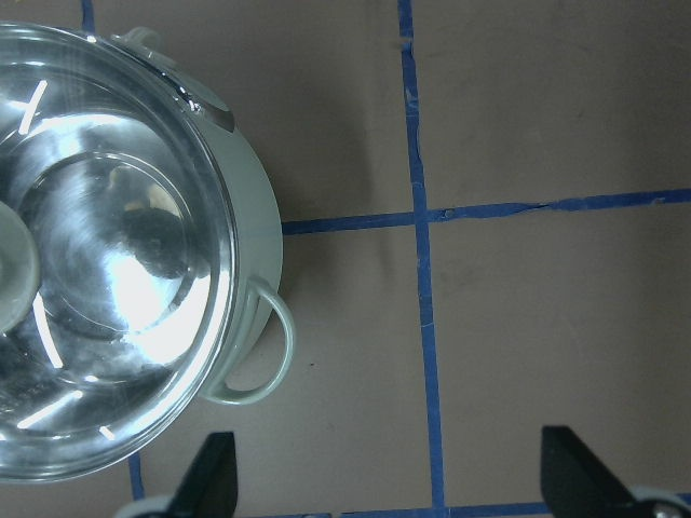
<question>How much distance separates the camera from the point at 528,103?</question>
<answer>14.4in</answer>
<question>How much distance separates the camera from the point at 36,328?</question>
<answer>13.3in</answer>
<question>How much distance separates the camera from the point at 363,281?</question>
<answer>15.1in</answer>
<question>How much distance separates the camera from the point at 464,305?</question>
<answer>15.0in</answer>
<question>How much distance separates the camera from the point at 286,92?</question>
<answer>14.8in</answer>
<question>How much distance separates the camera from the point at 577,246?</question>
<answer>14.7in</answer>
